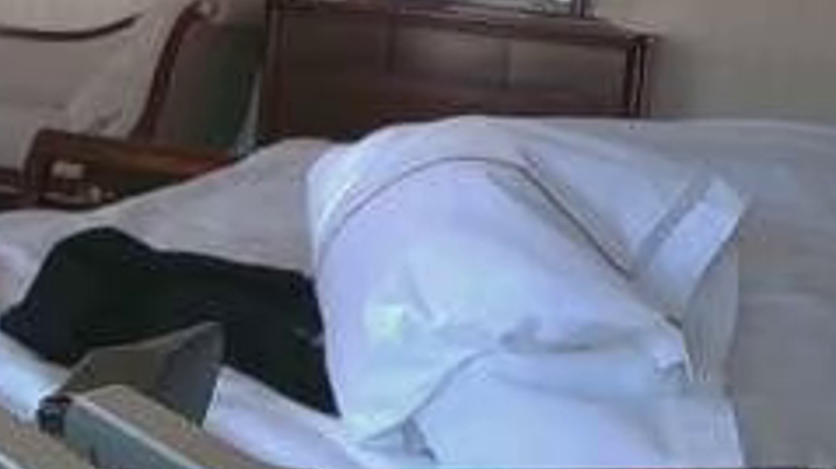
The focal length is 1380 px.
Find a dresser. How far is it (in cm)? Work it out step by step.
Location: (369, 61)
Edges: (267, 70), (648, 70)
Size in pixels = 648 - 267 = 381 px
Actual size: about 113.8 cm
Depth = focal length * actual size / size in pixels = 1380 * 113.8 / 381 = 412.2 cm
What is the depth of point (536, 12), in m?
4.404
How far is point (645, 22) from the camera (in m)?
4.416
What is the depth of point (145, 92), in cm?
397.8
